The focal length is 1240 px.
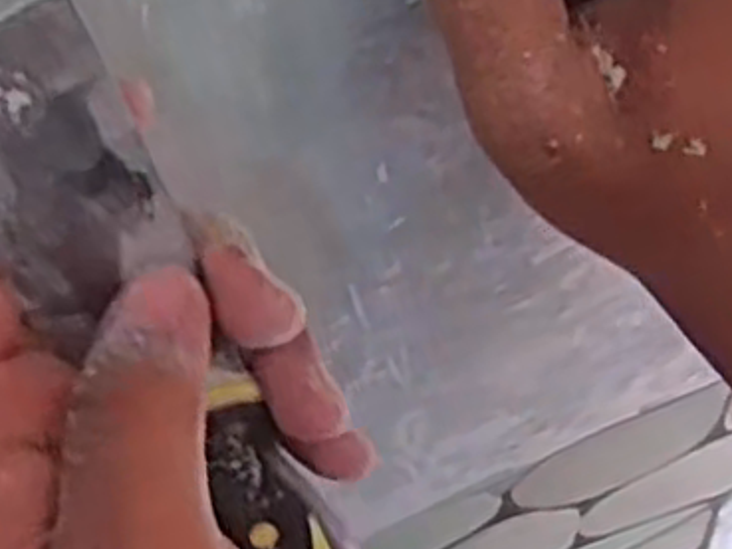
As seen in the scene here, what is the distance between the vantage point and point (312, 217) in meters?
0.332

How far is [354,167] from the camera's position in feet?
1.057

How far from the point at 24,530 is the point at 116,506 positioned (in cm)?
1.7

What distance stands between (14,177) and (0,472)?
0.051 metres

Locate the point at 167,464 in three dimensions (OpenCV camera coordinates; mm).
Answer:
(-33, 31, 209)

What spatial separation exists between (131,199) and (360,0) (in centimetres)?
7.3

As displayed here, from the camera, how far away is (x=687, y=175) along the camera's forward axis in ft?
0.755

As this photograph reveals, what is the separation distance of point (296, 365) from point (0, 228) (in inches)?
2.51

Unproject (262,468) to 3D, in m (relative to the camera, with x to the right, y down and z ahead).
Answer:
(-0.021, 0.040, 0.264)

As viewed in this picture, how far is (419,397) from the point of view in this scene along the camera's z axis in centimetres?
46.1

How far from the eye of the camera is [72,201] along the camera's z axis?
226 millimetres

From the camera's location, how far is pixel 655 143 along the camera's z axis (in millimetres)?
226

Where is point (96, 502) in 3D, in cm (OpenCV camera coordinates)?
(-4.3, 3.6, 20.4)

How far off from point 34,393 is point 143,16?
0.256 feet

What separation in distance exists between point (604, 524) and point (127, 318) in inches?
21.83

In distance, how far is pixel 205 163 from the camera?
0.962ft

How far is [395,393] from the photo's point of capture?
0.449m

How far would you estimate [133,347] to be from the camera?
217 millimetres
